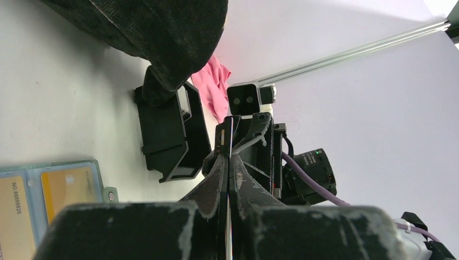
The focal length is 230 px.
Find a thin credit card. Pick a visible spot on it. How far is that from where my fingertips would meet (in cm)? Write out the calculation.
Where the fingertips would meet: pixel (229, 160), depth ≈ 14.9 cm
Thin credit card: pixel (69, 189), depth ≈ 22.7 cm
Forward = object depth - fingertip depth = 22.7 - 14.9 = 7.8 cm
Right of the fingertips ≈ -15.8 cm
Down from the fingertips ≈ 3.9 cm
Straight-line distance = √(forward² + right² + down²) = √(7.8² + (-15.8)² + 3.9²) = 18.0 cm
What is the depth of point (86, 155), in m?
0.270
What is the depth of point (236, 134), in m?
0.256
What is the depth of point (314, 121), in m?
0.882
